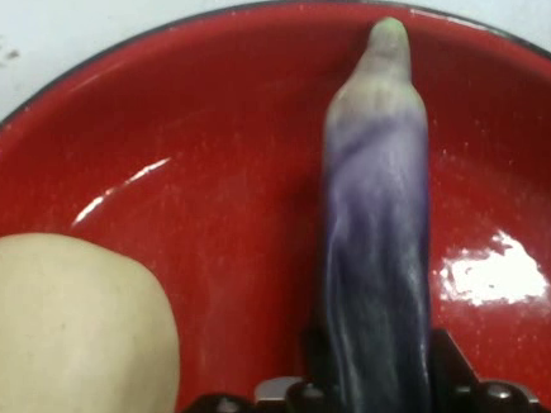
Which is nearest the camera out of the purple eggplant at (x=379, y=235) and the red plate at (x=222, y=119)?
the purple eggplant
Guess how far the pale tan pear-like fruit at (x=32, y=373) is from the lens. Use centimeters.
16.7cm
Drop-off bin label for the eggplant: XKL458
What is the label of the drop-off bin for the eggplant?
The drop-off bin label for the eggplant is XKL458.
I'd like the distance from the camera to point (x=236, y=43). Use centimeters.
23.8cm
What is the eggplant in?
A shiny red dish
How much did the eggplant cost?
I can't tell the eggplant's price from the photo.
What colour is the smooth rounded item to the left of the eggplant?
Pale tan
